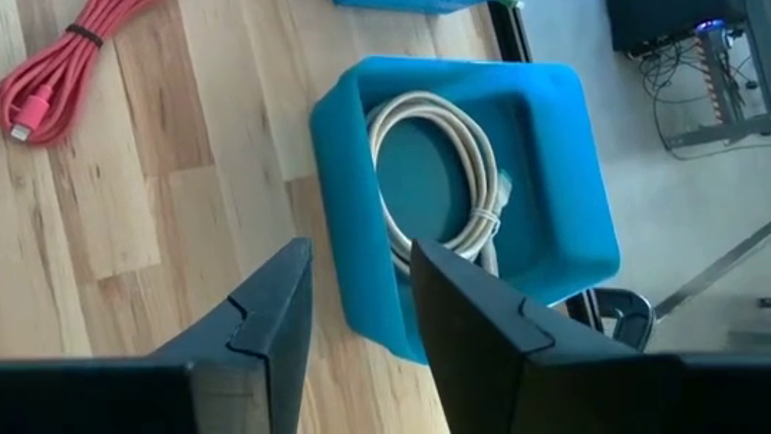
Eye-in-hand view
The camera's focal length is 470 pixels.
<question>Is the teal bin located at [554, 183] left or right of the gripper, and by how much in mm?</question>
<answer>201mm right.</answer>
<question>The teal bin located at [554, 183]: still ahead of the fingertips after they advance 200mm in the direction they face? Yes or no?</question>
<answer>Yes.</answer>
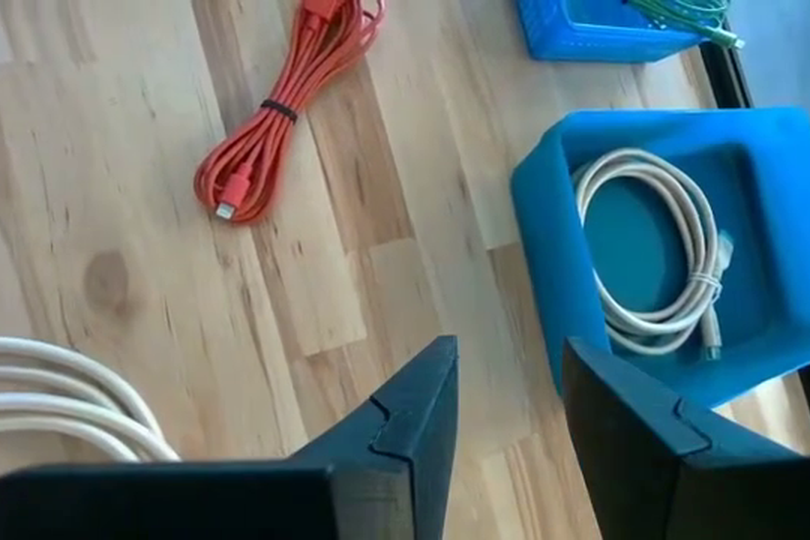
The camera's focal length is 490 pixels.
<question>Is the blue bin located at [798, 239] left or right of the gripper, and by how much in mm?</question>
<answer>254mm right.</answer>
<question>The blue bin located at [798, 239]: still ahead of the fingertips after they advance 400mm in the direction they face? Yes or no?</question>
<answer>No.</answer>
